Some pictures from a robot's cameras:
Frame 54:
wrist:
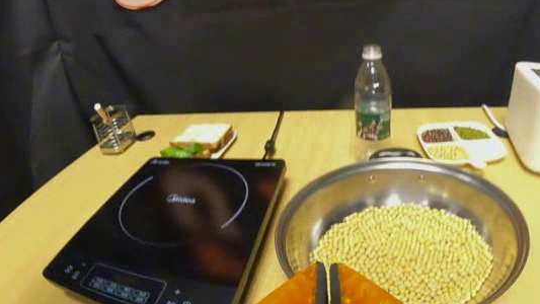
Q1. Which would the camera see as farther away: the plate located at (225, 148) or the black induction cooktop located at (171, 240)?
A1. plate

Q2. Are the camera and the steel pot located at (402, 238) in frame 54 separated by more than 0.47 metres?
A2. No

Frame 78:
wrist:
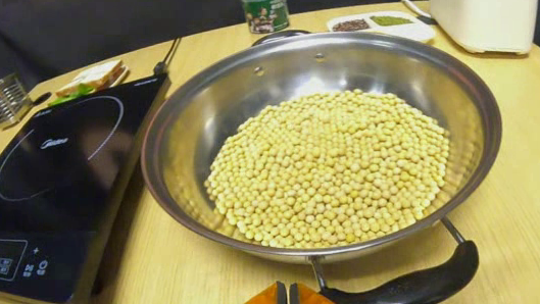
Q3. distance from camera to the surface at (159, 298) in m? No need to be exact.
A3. 0.19

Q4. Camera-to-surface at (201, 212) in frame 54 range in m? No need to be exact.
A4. 0.39

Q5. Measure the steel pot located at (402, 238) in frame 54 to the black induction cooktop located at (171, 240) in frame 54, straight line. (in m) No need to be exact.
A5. 0.26

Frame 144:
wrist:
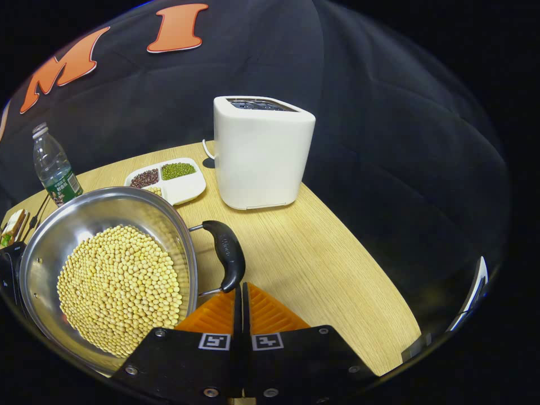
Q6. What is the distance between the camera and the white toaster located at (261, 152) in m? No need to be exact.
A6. 0.20

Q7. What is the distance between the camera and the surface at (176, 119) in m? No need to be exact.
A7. 0.43

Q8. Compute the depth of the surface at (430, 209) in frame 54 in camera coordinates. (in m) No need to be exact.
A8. 0.37

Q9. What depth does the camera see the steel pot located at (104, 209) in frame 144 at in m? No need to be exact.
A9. 0.17

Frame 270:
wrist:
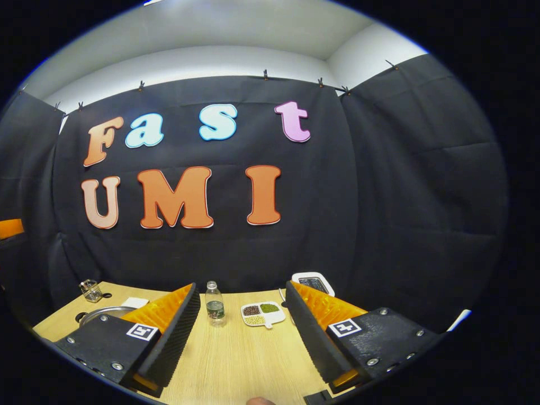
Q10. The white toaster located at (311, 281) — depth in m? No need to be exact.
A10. 0.59

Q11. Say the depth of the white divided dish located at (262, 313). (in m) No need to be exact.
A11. 0.57

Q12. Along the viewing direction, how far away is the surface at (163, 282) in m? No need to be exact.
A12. 0.68

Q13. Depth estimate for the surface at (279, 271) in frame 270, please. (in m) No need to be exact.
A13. 0.83

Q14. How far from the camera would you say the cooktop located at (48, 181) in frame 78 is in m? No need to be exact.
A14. 0.25

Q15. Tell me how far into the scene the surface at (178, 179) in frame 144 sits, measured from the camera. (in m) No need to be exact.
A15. 0.29

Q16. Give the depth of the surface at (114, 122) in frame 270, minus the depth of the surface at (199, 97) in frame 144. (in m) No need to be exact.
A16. 0.18

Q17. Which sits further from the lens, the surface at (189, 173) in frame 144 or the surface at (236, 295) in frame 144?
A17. surface at (189, 173) in frame 144

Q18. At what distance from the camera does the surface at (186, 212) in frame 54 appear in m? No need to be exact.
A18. 0.40

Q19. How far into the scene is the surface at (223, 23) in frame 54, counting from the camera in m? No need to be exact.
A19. 0.77

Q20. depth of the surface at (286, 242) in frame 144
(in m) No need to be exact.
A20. 0.22

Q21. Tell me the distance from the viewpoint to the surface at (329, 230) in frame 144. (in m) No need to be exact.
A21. 0.25

